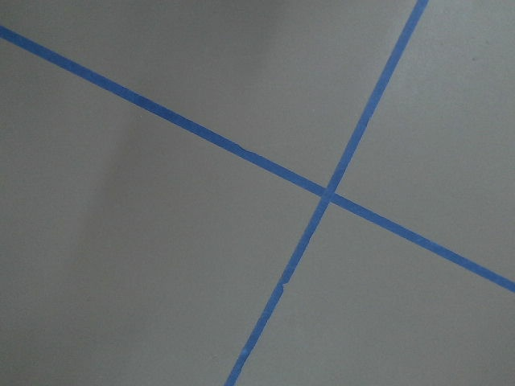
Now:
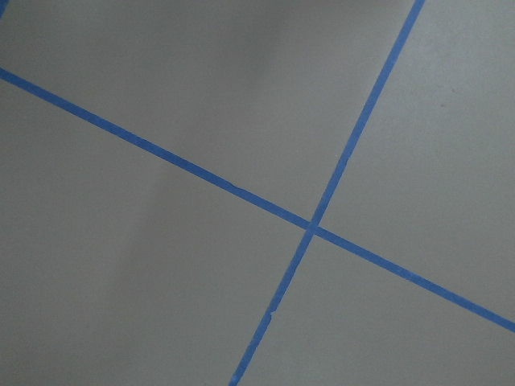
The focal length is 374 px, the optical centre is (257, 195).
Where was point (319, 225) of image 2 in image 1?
[335, 192]
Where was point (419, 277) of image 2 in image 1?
[440, 247]
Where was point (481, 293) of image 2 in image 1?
[503, 263]
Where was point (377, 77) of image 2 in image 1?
[404, 26]
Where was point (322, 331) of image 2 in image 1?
[336, 303]
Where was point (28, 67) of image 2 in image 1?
[6, 11]
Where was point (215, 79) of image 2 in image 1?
[221, 26]
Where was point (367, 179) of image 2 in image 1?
[388, 142]
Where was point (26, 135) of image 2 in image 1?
[8, 92]
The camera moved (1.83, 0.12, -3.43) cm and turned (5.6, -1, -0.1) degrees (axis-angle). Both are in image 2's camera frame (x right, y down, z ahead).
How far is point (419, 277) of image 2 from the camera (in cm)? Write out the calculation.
Match in image 1: (440, 247)
Lens distortion: small
Without the rotation = (440, 247) rotated by (-5.6, 1, 0.1) degrees = (452, 286)
Shift in x = 452 - 419 = 33 px
Pixels from centre = 452 - 257 = 195 px
Depth = (focal length × move right - pixels from centre × move ahead) / shift = (374 × 1.83 - 195 × (-3.43)) / 33 = (684.42 - (-668.85)) / 33 = 1353.27 / 33 = 41.0 cm
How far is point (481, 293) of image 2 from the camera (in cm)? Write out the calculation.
Match in image 1: (503, 263)
Lens distortion: small
Without the rotation = (503, 263) rotated by (-5.6, 1, 0.1) degrees = (518, 303)
Shift in x = 518 - 481 = 37 px
Pixels from centre = 518 - 257 = 261 px
Depth = (focal length × move right - pixels from centre × move ahead) / shift = (374 × 1.83 - 261 × (-3.43)) / 37 = (684.42 - (-895.23)) / 37 = 1579.65 / 37 = 42.7 cm
